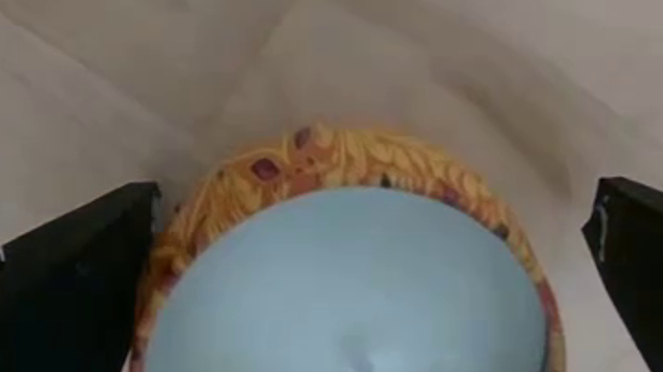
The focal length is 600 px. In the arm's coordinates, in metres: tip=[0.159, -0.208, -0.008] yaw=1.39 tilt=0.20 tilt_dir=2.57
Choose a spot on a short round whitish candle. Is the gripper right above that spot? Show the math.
Short round whitish candle: pixel (354, 313)
Where the gripper would land: (373, 199)
Offset right in the image ≈ -0.006 m
Offset up in the image ≈ -0.009 m
Image right, in the arm's axes = (cos(yaw), sin(yaw)) = (cos(1.39), sin(1.39)) = (0.180, 0.984)
Image up, in the arm's axes = (-sin(yaw), cos(yaw)) = (-0.984, 0.180)
Move = offset right × image right + offset up × image up = -0.006 × (0.180, 0.984) + (-0.009) × (-0.984, 0.180) = (0.008, -0.008) m
Target = tip + move = (0.159, -0.208) + (0.008, -0.008) = (0.167, -0.216) m
Length of the move = √(0.008² + (-0.008)²) = 0.011 m
Lined up (within 0.02 m)? 0.011 < 0.02, so yes
